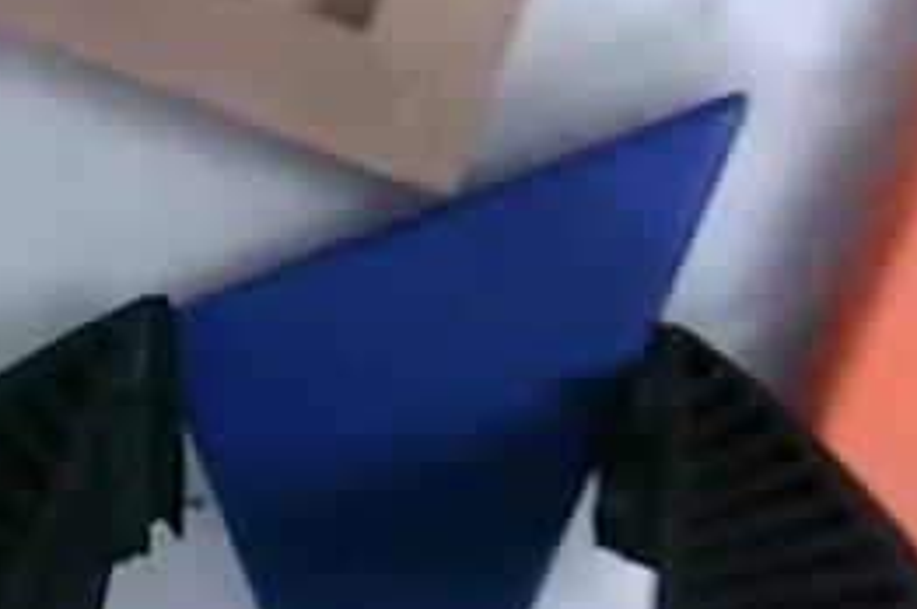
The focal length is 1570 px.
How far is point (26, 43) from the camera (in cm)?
12.1
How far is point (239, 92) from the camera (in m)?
0.11
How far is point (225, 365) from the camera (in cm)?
11.6
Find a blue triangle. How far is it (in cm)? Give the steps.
Pixel: (453, 467)
Edges: (181, 345), (572, 516)
Size in pixels = √((572 - 181)² + (516 - 345)²) = 427 px
Actual size ≈ 3.1 cm
Depth = focal length × actual size / size in pixels = 1570 × 3.1 / 427 = 11.4 cm
